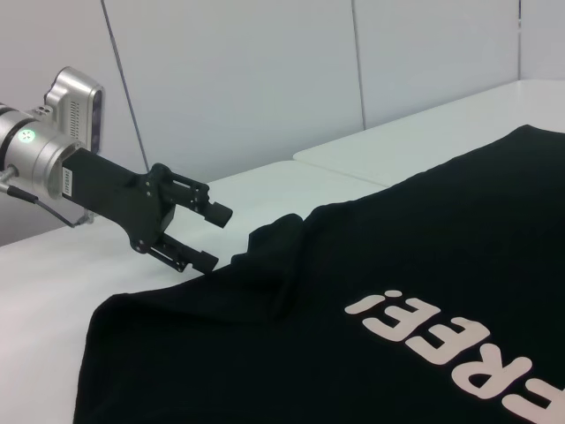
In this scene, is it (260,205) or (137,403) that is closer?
(137,403)

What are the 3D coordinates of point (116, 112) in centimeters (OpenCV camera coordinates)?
(-24.7, -14.4, 77.2)

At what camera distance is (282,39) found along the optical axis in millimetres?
857

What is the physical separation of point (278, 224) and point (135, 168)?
0.319 m

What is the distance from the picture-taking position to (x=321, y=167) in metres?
0.797

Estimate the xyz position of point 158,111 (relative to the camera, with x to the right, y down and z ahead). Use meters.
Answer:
(-0.193, -0.151, 0.799)

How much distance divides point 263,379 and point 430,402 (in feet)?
0.353

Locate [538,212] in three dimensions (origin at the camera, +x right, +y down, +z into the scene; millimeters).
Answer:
(247, -1, 534)

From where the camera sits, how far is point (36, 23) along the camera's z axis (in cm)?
69.7

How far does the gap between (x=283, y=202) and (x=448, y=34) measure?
558 mm

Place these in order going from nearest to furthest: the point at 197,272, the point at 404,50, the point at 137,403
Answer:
the point at 137,403 < the point at 197,272 < the point at 404,50

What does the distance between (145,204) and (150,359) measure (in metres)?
0.135

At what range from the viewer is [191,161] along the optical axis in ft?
2.761

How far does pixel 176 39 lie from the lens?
0.783 meters

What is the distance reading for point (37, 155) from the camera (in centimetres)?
46.0

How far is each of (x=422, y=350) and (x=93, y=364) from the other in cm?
23.8

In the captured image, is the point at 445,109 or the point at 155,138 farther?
the point at 445,109

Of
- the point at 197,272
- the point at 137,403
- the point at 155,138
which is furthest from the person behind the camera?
the point at 155,138

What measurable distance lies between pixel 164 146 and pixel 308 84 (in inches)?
10.41

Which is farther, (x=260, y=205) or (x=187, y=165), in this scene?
(x=187, y=165)

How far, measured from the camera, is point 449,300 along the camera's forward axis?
0.412 meters

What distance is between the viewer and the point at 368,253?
0.502 m

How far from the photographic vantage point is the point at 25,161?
46.0 centimetres
